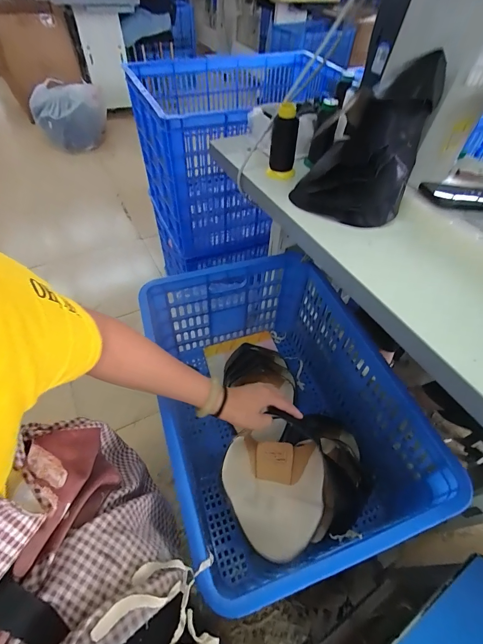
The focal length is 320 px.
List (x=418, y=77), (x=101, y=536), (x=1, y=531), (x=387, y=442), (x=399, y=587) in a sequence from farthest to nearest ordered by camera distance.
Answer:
1. (x=399, y=587)
2. (x=387, y=442)
3. (x=418, y=77)
4. (x=101, y=536)
5. (x=1, y=531)

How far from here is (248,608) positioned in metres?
0.364

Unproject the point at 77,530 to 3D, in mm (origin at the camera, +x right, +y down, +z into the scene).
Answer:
(-182, 231, 347)

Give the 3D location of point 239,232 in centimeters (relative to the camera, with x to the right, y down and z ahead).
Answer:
(-0.6, -31.2, 111.6)

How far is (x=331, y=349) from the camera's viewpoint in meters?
0.763

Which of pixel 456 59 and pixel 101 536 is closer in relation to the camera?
pixel 101 536

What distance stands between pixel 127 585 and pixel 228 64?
1.373 metres

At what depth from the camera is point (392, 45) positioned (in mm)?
588

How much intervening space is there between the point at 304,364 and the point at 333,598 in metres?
0.597

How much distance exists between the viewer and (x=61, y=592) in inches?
12.02

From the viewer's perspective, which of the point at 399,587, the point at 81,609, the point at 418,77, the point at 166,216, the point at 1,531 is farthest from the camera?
the point at 166,216

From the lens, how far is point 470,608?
0.484 meters

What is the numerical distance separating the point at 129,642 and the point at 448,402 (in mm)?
713

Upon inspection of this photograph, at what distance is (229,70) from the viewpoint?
1126 mm

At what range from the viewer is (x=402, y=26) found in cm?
55.4

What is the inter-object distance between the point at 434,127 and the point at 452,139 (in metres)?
0.080

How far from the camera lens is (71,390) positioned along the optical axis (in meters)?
1.114

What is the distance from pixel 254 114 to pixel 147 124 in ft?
1.182

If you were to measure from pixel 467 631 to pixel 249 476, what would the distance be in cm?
40.3

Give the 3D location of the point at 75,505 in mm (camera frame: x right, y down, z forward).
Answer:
(-194, 215, 367)

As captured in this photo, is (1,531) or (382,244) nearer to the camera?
(1,531)

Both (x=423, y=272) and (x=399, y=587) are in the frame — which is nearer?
(x=423, y=272)

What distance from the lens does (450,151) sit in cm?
63.0
